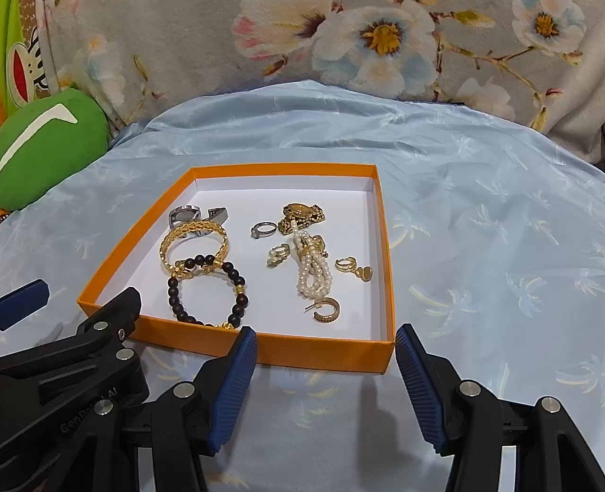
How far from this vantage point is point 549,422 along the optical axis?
4.5cm

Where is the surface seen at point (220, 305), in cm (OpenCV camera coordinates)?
(-5.7, 4.0, 19.2)

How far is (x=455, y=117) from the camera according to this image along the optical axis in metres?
0.41

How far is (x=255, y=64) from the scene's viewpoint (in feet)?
1.52

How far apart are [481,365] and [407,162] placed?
27.5 cm

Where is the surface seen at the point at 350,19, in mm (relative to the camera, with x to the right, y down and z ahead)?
(69, -379, 373)

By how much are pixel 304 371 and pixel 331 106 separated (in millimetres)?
389

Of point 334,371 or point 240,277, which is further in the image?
point 240,277

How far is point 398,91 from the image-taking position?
1.516 feet

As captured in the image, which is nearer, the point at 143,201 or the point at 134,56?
the point at 143,201

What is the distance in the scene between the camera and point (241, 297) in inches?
7.37

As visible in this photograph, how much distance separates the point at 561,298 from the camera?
0.17 metres

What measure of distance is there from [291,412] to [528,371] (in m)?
0.14

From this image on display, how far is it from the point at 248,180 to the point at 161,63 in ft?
1.31

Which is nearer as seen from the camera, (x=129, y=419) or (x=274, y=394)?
(x=129, y=419)

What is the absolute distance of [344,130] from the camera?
39.7cm

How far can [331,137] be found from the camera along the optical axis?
39.5 centimetres

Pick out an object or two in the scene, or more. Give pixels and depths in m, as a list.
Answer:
- bed [489, 236]: 0.219 m
- shallow orange box [273, 350]: 0.141 m
